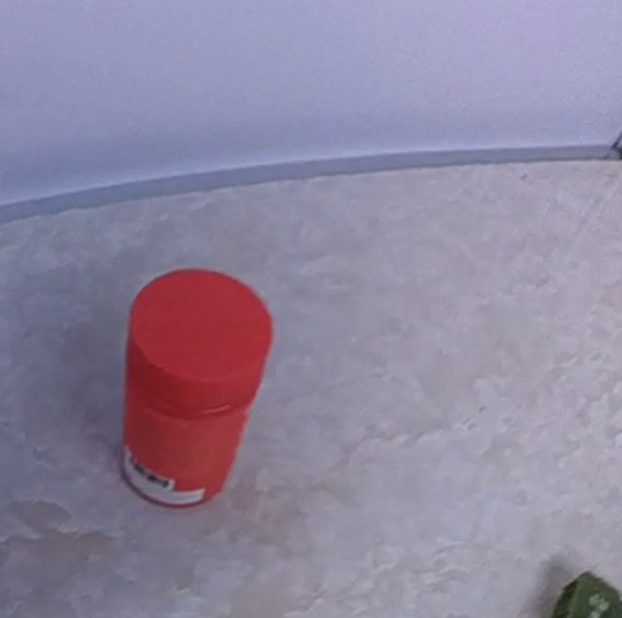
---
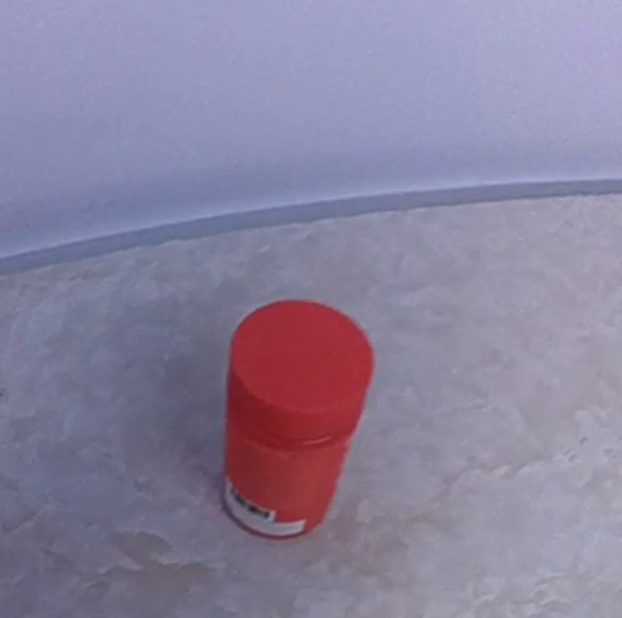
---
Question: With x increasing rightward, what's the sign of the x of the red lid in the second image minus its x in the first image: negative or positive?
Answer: Positive.

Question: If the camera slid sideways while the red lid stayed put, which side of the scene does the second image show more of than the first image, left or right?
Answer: Left.

